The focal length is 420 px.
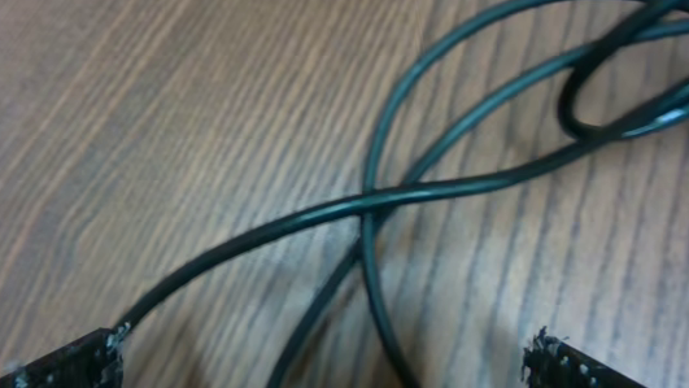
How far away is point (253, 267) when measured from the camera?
0.140m

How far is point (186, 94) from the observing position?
6.40 inches

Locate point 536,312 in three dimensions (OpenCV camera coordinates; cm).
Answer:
(5.9, 3.6, 13.0)

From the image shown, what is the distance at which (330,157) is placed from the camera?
0.493 feet

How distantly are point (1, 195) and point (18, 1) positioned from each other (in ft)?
0.297

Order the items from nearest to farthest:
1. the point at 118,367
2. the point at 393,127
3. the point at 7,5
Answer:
1. the point at 118,367
2. the point at 393,127
3. the point at 7,5

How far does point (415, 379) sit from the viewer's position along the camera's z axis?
4.97 inches

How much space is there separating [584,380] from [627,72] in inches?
4.82

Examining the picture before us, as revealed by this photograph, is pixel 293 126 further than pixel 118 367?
Yes

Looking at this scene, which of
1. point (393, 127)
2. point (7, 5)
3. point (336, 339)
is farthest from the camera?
point (7, 5)

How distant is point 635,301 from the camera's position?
0.424 feet

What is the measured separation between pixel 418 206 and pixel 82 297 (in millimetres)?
120

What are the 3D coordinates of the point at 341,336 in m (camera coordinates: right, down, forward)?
(-0.001, 0.045, 0.132)

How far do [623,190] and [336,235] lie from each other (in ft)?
0.313

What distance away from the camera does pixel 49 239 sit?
0.148m

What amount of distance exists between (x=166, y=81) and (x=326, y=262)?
96 millimetres

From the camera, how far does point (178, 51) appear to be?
16.9 centimetres

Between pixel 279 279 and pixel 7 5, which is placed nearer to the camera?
pixel 279 279

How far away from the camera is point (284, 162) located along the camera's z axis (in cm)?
15.1

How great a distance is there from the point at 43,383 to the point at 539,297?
12.8 cm

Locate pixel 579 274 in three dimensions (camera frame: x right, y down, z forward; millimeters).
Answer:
(73, 25, 133)

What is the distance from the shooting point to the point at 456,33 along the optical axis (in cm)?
16.0
